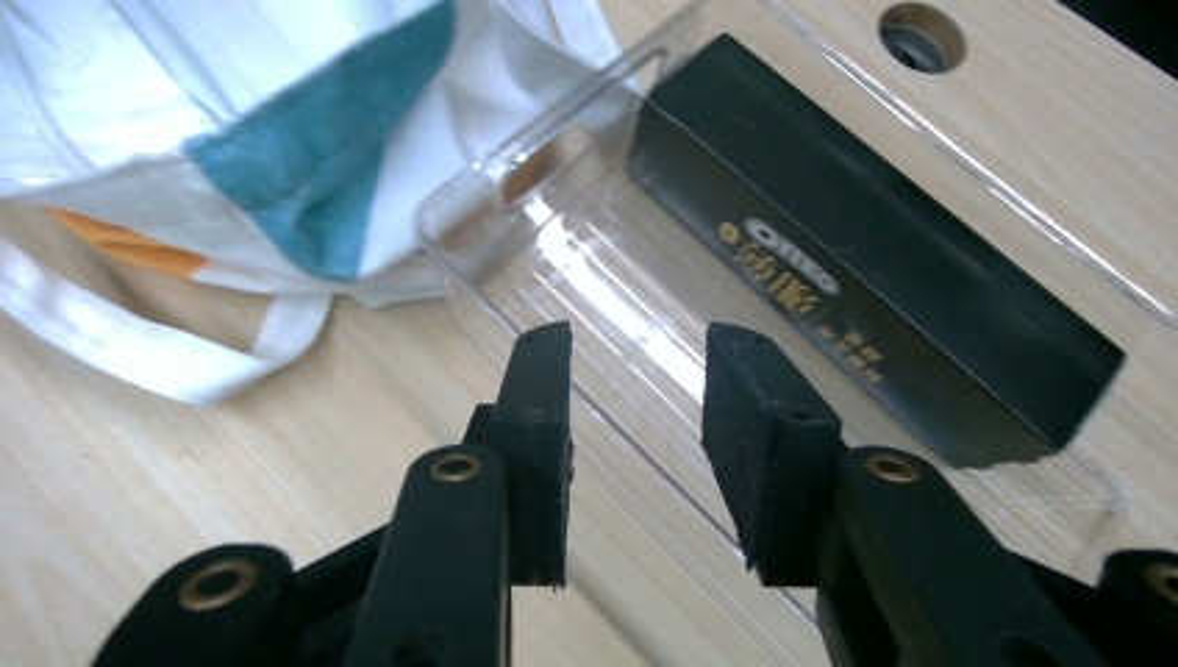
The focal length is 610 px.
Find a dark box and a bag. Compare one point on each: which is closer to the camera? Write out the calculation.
Dark box: at (937, 326), depth ≈ 20.2 cm
Bag: at (234, 134), depth ≈ 15.0 cm
Compare the depths: 15.0 < 20.2
Closer to the camera: bag
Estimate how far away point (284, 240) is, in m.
0.170
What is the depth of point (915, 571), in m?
0.055
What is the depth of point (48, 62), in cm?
25.2
